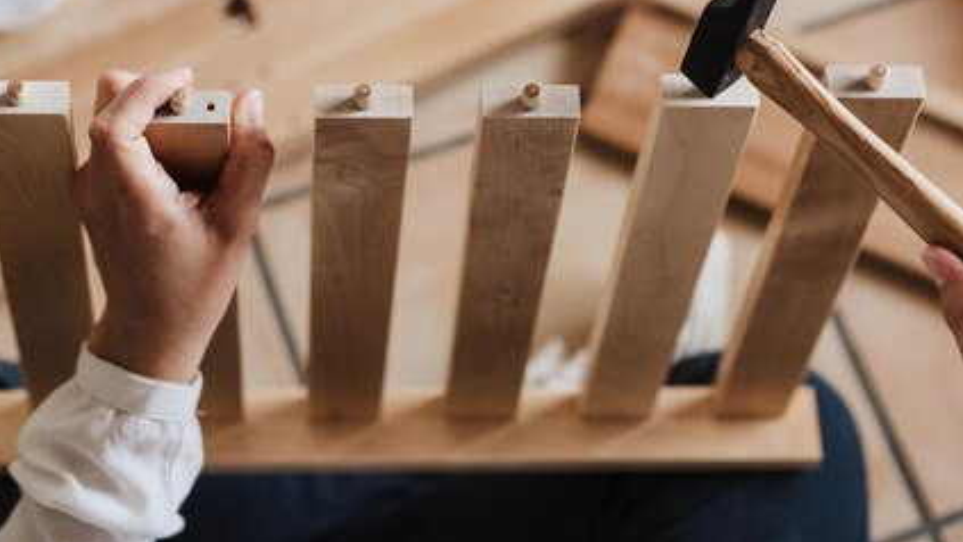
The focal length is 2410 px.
distance the wooden plank seen at (363, 21) to the spot at pixel (176, 231) - 0.79 m.
the white cuff seen at (137, 390) depth - 1.25 m.
distance between the white cuff seen at (137, 390) and the hammer seen at (832, 121) - 0.38 m.
the wooden plank seen at (363, 21) depth from viewpoint - 2.01 m.
